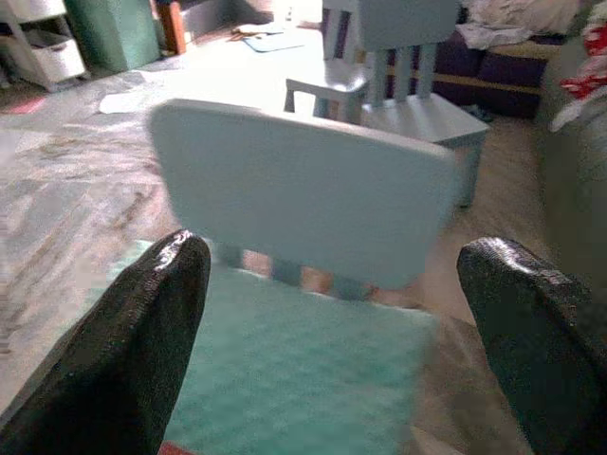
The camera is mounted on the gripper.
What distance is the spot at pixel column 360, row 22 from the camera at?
Around 1085 mm.

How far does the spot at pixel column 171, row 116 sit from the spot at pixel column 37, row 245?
Around 1033 mm.

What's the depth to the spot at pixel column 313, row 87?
Around 1419 mm.

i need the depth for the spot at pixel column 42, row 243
Around 1231 mm.

